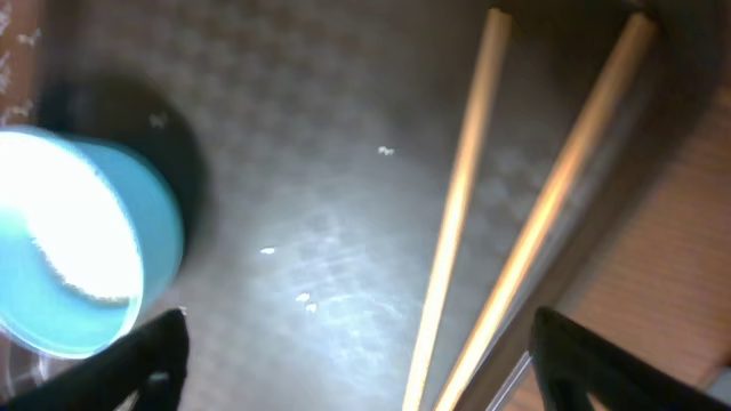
Operator: After mirroring the image left-to-right, would the thin wooden chopstick seen at (637, 33) sit to the left or right of the small light-blue cup seen at (62, 323)? Answer in JSON.
Robot: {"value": "left"}
Operator: Suppose someone pokes the thin wooden chopstick seen at (637, 33) so it slides left in the picture; does it go away from the centre or toward the centre of the frame? Answer in JSON.
Robot: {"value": "toward the centre"}
Operator: If a horizontal line swept down the image from its top edge, which would it touch first, the small light-blue cup seen at (62, 323) or the thin wooden chopstick seen at (637, 33)? Answer in JSON.
Robot: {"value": "the thin wooden chopstick"}
